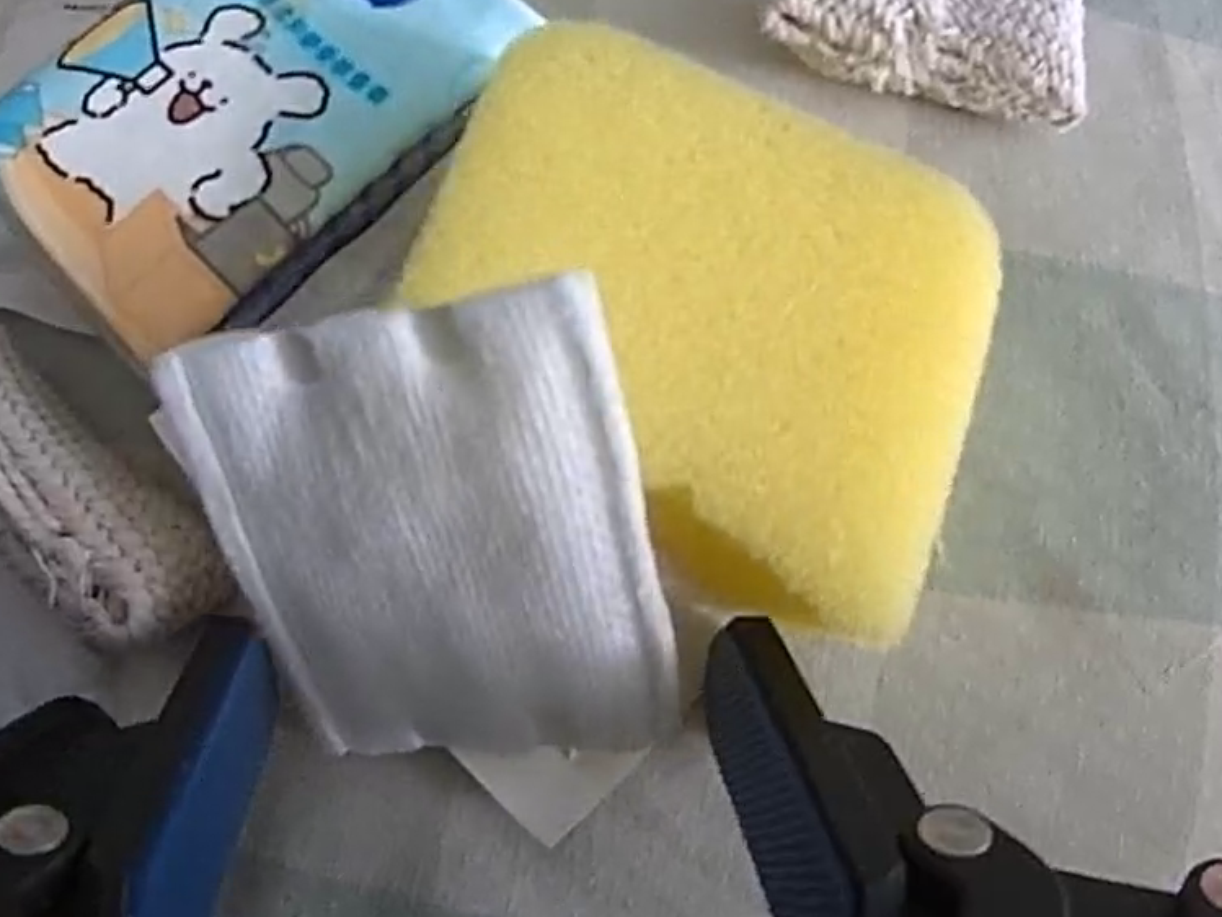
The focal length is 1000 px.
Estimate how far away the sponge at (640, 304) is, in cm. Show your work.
Actual span ≈ 6.5 cm
Edges: (431, 211), (960, 448)
Apparent span = √((960 - 431)² + (448 - 211)²) = 580 px
Depth = focal length · actual span / apparent span = 1000 · 6.5 / 580 = 11.2 cm
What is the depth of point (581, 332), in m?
0.095
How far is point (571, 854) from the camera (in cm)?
11.9
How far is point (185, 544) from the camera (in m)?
0.125
